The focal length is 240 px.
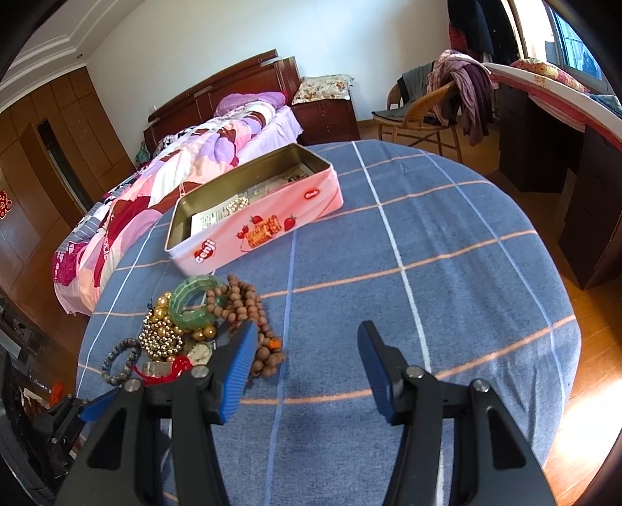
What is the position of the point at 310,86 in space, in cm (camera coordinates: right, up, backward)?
(5.5, 157.8, -166.7)

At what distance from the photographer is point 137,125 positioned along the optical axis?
2.234 meters

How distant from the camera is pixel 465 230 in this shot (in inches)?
6.64

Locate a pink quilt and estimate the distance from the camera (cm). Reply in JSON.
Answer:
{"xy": [175, 175], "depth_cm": 80.9}

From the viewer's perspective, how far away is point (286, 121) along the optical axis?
162.6 cm

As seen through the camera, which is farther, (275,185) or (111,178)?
(111,178)

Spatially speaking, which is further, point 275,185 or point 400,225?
point 275,185

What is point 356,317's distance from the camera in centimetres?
15.8

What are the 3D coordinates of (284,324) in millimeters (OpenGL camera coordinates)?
(-14, -44, -172)

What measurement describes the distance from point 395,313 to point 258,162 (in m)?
0.288

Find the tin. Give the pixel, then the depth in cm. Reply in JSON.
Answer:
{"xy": [256, 217], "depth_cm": 22.5}

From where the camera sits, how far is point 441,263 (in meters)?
0.159

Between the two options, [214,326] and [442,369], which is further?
[214,326]

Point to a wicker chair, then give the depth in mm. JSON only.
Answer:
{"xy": [420, 113], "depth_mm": 805}

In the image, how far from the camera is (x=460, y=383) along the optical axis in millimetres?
98

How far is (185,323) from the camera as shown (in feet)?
0.576

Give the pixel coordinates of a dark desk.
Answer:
[563,155]

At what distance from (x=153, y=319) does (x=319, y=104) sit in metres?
2.104

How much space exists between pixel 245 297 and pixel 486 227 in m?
0.211

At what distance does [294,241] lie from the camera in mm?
235

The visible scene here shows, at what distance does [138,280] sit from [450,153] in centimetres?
180.0
